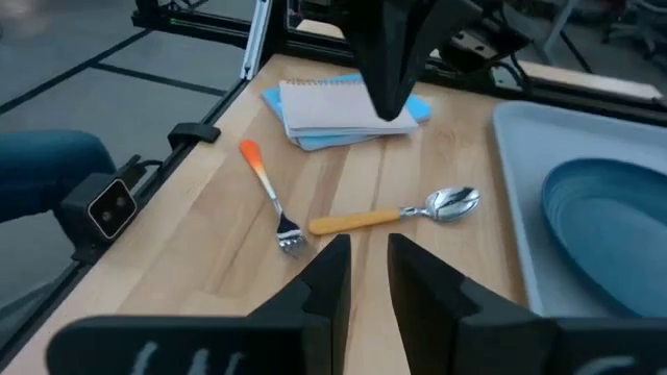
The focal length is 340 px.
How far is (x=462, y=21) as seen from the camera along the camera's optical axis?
0.210m

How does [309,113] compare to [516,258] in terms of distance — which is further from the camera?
[309,113]

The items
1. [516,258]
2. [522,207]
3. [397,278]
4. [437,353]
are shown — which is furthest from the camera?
[522,207]

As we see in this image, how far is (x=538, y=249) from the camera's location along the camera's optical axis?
0.343 meters

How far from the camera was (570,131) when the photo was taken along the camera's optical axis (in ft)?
1.668

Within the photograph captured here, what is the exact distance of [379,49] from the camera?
0.180 m

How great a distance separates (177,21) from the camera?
2.024 feet

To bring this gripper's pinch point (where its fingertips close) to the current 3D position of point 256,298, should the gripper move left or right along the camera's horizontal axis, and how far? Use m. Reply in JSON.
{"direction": "left", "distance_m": 0.074}

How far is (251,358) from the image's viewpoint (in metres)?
0.037

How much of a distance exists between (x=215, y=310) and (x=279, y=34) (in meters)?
0.472

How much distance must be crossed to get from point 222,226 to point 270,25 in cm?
38.0

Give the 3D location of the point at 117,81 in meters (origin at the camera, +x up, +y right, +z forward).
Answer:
(0.633, -1.262, 1.957)

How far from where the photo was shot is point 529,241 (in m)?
0.349

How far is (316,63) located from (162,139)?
1.321m

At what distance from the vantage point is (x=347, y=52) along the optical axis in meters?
0.588

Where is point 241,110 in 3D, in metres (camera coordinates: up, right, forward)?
(0.109, -0.127, 0.463)

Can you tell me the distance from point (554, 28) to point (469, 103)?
9.777 ft

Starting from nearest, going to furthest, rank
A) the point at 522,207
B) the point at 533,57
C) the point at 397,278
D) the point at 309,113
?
the point at 397,278 → the point at 522,207 → the point at 309,113 → the point at 533,57

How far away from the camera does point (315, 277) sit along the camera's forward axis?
0.074 meters

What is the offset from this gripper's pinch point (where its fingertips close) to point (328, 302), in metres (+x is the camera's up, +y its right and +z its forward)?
(-0.003, -0.012, -0.045)

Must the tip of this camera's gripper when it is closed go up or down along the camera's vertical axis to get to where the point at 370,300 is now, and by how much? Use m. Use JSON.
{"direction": "down", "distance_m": 0.075}

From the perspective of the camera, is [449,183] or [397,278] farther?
[449,183]

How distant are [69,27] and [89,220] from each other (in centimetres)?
296.7

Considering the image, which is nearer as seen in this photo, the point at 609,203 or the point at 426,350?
the point at 426,350

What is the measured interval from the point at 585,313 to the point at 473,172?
7.31 inches

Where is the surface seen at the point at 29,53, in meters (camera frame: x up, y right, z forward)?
(0.852, -1.893, 2.094)

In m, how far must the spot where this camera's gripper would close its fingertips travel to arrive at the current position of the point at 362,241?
0.225
